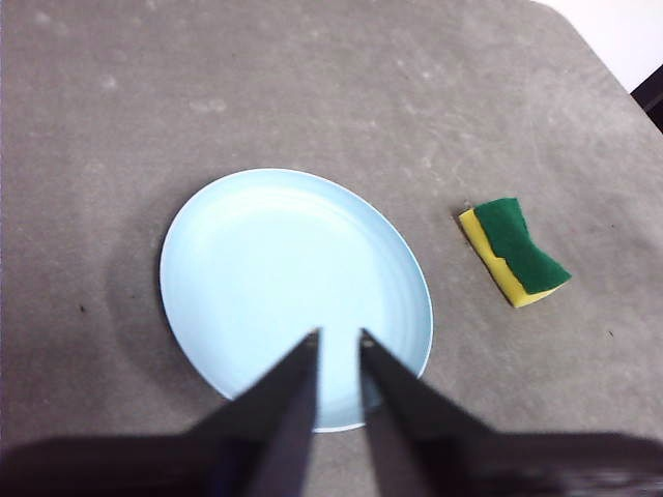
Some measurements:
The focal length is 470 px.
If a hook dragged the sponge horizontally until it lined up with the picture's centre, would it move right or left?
left
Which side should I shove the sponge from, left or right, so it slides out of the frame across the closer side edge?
left
